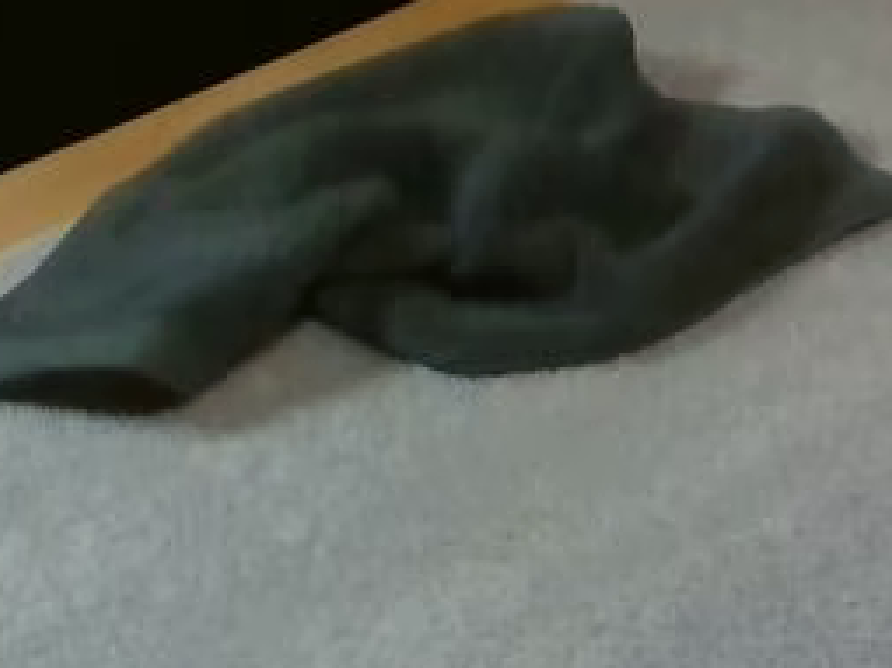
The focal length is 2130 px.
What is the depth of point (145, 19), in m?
0.93
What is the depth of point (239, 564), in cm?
59.4
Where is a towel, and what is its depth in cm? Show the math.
Pixel: (484, 197)
Edge pixels: (36, 274), (844, 139)
Apparent size = √((844 - 36)² + (274 - 139)²) = 819 px
True size ≈ 27.0 cm
Depth = focal length × true size / apparent size = 2130 × 27.0 / 819 = 70.2 cm
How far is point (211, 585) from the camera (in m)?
0.59
